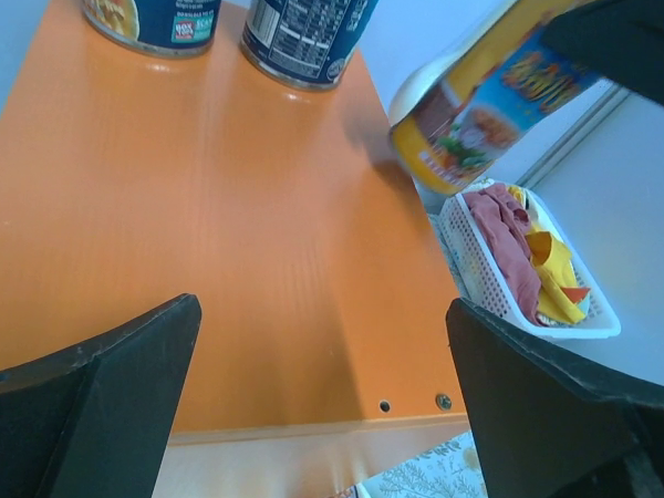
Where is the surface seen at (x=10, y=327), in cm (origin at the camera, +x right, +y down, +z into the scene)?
(-11.1, 2.7, 14.5)

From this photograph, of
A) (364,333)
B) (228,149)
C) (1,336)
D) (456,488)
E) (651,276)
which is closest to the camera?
(1,336)

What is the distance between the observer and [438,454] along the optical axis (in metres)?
0.570

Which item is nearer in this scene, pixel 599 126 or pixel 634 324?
pixel 634 324

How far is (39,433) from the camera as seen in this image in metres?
0.071

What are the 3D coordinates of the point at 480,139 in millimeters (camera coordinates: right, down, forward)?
(84, -62, 243)

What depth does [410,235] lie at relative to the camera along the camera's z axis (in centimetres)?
26.3

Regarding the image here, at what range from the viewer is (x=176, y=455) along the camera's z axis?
161mm

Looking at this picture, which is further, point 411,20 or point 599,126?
point 599,126

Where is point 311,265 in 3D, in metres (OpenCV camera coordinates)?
(-0.010, 0.008, 0.217)

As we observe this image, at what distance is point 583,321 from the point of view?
781 millimetres

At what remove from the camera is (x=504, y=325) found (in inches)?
4.41

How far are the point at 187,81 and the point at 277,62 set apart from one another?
0.066m

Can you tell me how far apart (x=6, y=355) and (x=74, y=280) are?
0.035 m

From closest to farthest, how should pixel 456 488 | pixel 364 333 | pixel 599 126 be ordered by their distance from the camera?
pixel 364 333, pixel 456 488, pixel 599 126

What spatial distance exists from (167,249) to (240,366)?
6.2 centimetres

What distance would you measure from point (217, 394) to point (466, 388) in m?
0.090

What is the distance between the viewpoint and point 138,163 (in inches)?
8.34

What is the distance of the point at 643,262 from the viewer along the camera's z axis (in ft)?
2.429

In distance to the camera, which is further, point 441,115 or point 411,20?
point 411,20

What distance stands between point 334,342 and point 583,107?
83.4 cm

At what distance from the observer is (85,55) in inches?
9.56

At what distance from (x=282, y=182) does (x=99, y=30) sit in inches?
5.82
